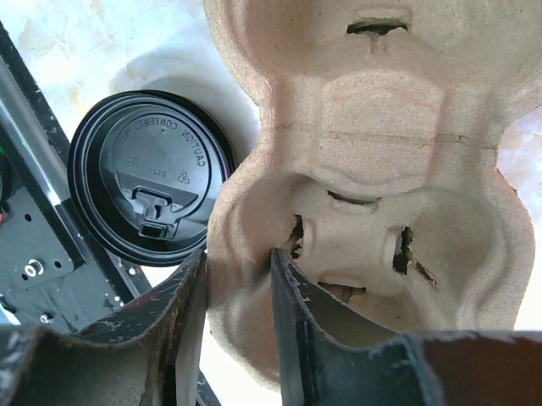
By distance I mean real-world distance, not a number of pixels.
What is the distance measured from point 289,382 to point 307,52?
0.103 m

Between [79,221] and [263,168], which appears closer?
[263,168]

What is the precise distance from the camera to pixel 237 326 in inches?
5.46

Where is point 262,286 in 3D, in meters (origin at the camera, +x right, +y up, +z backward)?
(-0.003, -0.033, -0.146)

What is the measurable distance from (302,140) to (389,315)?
0.089m

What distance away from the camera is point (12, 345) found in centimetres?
3.1

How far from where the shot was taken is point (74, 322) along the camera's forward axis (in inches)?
11.44

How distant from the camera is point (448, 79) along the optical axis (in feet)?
0.350

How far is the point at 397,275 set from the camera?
16.1cm

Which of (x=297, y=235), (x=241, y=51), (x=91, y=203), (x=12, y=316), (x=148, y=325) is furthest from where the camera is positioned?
(x=12, y=316)

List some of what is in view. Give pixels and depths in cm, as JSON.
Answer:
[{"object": "carrier", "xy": [381, 110], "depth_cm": 10.8}]

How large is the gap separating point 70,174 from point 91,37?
0.080 metres

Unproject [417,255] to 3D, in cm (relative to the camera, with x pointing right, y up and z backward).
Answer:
(6.0, -2.2, -15.5)

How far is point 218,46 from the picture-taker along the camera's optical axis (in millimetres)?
106

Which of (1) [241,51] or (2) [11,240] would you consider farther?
(2) [11,240]

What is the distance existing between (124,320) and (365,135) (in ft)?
0.271

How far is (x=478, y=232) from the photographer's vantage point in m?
0.125

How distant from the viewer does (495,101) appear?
4.07 inches
